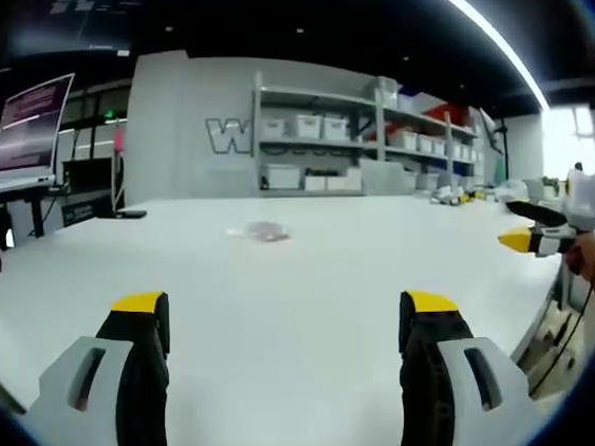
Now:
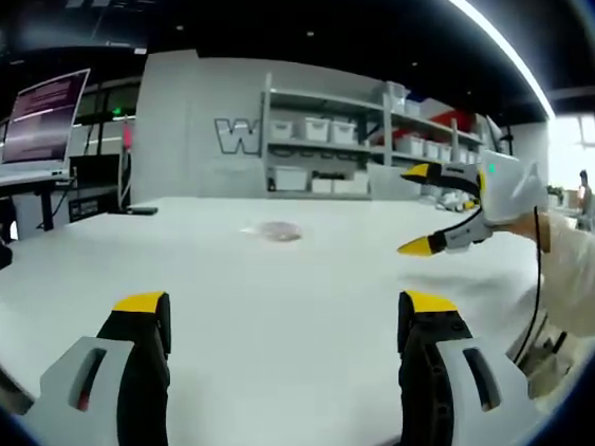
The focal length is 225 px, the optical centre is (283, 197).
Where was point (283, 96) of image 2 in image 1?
[274, 94]
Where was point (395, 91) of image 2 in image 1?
[387, 86]
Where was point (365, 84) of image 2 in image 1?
[356, 79]
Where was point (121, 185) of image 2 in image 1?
[114, 189]
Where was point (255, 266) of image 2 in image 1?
[245, 269]
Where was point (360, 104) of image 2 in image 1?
[352, 99]
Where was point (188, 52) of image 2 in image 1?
[178, 52]
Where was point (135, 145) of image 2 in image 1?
[127, 148]
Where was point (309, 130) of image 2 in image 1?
[301, 127]
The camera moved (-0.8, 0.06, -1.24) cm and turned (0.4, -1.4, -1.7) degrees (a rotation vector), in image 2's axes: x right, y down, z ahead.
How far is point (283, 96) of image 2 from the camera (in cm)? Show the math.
Same point in image 1: (274, 94)
Lens distortion: too large to triangulate
Depth by eye ≈ 240.7 cm
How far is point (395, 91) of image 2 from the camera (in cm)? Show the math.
Same point in image 1: (387, 86)
Lens distortion: too large to triangulate
Depth by eye ≈ 268.9 cm
